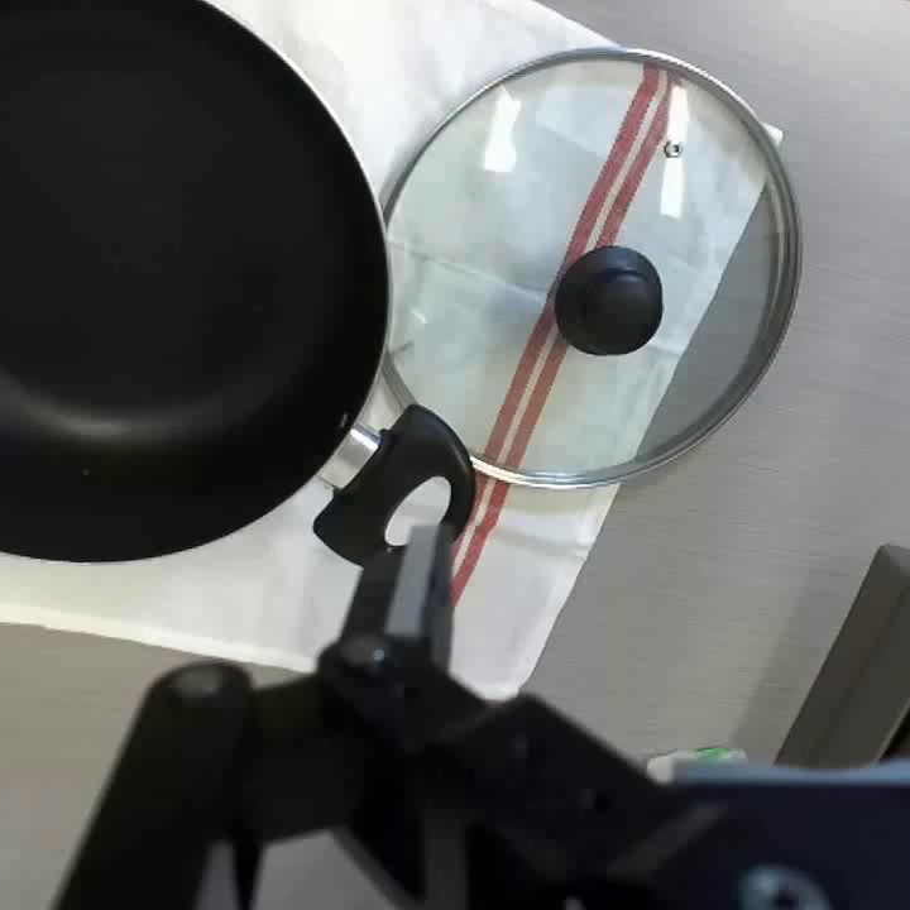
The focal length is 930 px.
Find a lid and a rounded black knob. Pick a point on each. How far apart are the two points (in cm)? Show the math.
Lid: at (590, 204), depth ≈ 49.9 cm
Rounded black knob: at (607, 295), depth ≈ 47.1 cm
Difference in the image plane ≈ 5.4 cm
Depth difference = 49.9 - 47.1 = 2.8 cm
Distance = √(difference in the image plane² + depth difference²) = √(5.4² + 2.8²) = 6.1 cm
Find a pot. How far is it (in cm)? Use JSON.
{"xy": [56, 282], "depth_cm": 45.4}
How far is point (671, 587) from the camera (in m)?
0.613
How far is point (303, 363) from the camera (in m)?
0.486
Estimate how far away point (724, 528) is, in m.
0.604
